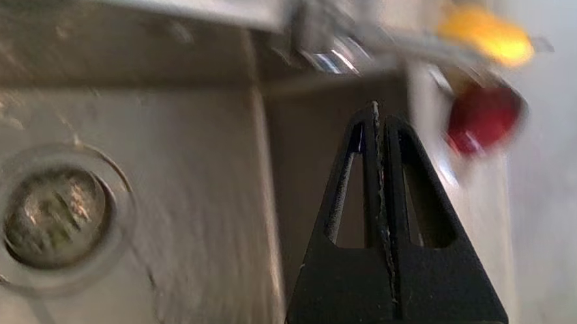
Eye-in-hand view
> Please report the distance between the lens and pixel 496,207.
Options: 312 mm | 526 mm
526 mm
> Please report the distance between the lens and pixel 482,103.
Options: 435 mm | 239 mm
435 mm
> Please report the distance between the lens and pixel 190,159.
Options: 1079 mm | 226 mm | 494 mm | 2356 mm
494 mm
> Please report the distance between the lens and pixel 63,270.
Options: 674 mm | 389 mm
389 mm
